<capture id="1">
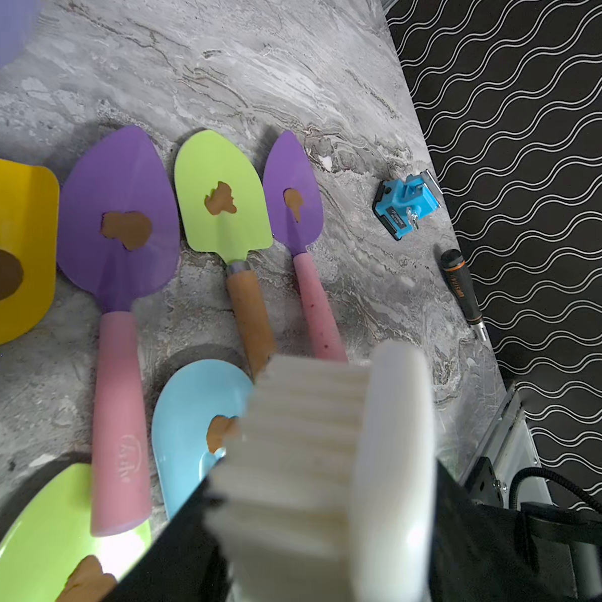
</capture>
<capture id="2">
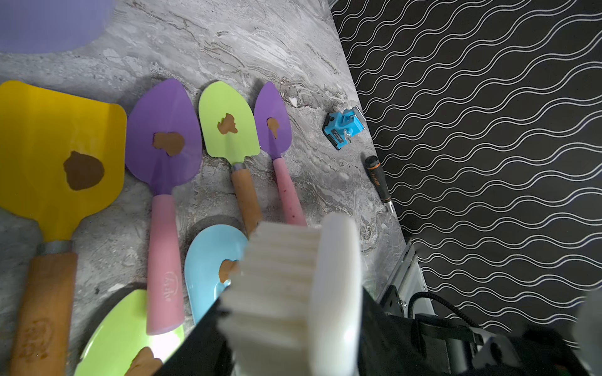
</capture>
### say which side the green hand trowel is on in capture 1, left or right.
Left

